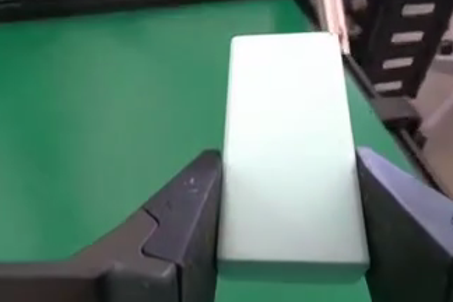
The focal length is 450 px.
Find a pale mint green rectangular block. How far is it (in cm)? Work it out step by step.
Location: (291, 224)
Endpoints: (224, 157), (354, 157)
Apparent size = 354 − 224 = 130 px
Real size ≈ 2.8 cm
Distance = focal length × real size / apparent size = 450 × 2.8 / 130 = 9.7 cm
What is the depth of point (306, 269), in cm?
8.7
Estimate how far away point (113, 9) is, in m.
0.477
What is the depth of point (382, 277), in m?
0.083
